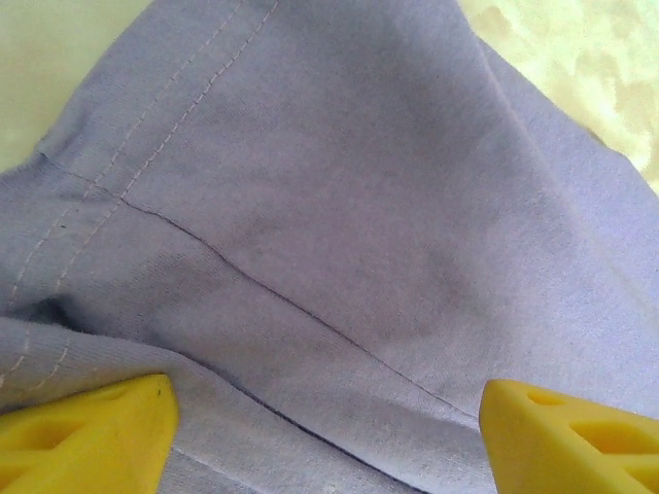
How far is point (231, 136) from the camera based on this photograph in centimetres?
10.0

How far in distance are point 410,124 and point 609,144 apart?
8.8 cm

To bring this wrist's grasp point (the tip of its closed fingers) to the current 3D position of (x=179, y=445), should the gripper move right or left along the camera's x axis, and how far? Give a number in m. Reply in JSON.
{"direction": "left", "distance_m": 0.034}

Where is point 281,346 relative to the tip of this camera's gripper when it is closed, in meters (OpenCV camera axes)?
(-0.011, -0.010, 0.008)

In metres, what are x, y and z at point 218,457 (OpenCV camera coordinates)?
(-0.025, 0.050, 0.098)

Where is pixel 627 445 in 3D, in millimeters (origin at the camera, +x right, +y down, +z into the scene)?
(52, 33, 69)

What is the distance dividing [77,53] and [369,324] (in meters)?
0.097

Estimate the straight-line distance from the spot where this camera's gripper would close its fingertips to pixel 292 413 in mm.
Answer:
16

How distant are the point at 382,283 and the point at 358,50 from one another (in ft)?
0.213

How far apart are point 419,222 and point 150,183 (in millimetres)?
73

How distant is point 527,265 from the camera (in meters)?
0.132

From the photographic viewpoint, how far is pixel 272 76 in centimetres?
10.5

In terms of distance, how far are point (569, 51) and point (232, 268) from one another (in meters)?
0.141

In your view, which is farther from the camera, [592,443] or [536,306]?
[536,306]

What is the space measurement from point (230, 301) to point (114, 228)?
0.030m

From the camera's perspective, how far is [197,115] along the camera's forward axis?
97mm

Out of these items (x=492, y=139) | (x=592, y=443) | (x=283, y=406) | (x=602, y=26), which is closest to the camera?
(x=592, y=443)

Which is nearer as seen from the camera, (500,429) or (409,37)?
(500,429)

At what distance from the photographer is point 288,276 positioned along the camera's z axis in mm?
104

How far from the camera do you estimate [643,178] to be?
154 mm

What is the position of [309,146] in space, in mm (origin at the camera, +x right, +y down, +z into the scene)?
(-4, -28, 108)

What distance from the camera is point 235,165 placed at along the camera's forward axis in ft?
0.329

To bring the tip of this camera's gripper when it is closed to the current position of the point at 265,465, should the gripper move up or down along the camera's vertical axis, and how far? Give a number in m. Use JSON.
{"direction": "down", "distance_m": 0.020}

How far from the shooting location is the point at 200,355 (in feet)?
0.315

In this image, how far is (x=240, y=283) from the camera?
99mm

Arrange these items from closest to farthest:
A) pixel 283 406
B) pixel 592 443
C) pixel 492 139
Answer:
pixel 592 443 < pixel 283 406 < pixel 492 139

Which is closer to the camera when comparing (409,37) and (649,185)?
(409,37)
